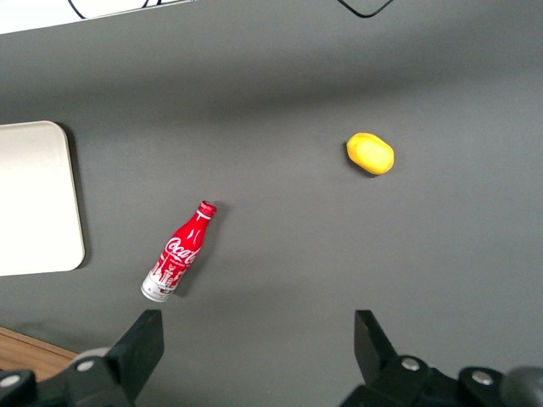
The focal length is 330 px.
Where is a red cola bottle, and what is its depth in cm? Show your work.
Position in the image: (180, 253)
Opposite edges: (150, 298), (212, 203)
Size in the image = √((212 − 150)² + (298 − 203)²) = 113 px
Physical size ≈ 19.5 cm
Distance from the camera = focal length × physical size ÷ size in the image = 330 × 19.5 ÷ 113 = 56.9 cm
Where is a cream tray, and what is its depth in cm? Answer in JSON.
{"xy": [34, 199], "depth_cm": 58.6}
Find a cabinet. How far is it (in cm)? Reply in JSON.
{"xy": [25, 351], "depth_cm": 58.3}
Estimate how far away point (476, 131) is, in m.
0.55
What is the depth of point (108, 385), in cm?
8.0
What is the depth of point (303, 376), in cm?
60.5
